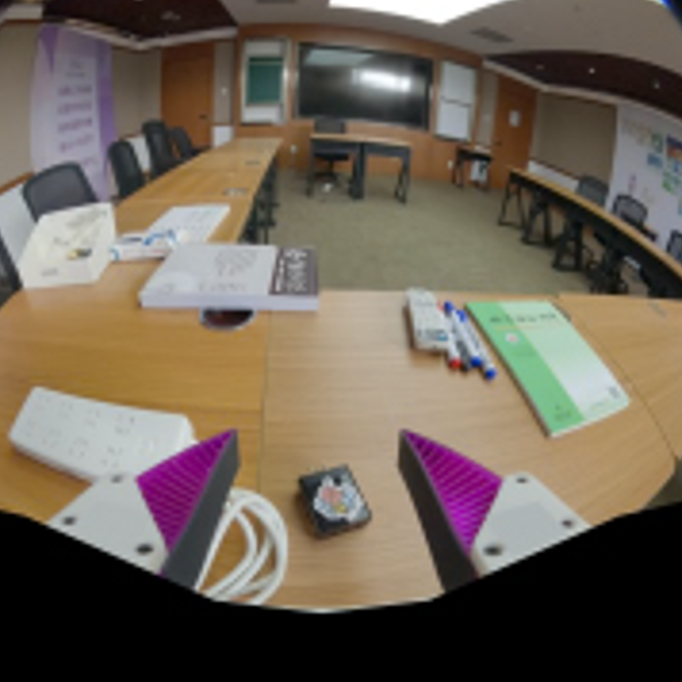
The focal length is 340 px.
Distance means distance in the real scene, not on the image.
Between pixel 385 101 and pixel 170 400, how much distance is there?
5.715m

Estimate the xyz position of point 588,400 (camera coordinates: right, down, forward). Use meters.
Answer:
(0.351, 0.094, 0.371)

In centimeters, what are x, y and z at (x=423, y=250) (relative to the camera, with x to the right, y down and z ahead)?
(68.9, -73.2, 264.9)

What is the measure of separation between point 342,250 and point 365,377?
7.267ft

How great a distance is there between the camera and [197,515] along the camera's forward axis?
3.41 inches

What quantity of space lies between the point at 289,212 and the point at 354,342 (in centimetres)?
301.5

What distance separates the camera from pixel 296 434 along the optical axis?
327mm

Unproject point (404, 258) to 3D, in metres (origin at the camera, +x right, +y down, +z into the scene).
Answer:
(0.490, -0.622, 2.486)

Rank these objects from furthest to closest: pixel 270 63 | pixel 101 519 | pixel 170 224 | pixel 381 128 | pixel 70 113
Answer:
pixel 381 128 > pixel 270 63 > pixel 70 113 > pixel 170 224 > pixel 101 519

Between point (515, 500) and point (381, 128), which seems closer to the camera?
point (515, 500)

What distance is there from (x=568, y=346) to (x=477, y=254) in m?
2.533

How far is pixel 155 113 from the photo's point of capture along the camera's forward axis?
3896 mm

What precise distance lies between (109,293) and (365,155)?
353.8 cm

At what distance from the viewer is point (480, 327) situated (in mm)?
499

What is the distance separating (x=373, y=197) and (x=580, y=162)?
4.173 meters

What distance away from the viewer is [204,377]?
1.222ft

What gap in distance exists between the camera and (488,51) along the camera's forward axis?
350.7cm

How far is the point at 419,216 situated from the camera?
3.422 metres

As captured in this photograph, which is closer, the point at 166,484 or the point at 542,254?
the point at 166,484

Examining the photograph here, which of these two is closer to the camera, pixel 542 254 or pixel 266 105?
pixel 542 254

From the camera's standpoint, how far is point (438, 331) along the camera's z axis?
1.468 feet

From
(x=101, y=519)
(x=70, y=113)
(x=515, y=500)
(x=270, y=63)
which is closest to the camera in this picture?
(x=101, y=519)

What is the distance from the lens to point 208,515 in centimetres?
9.6
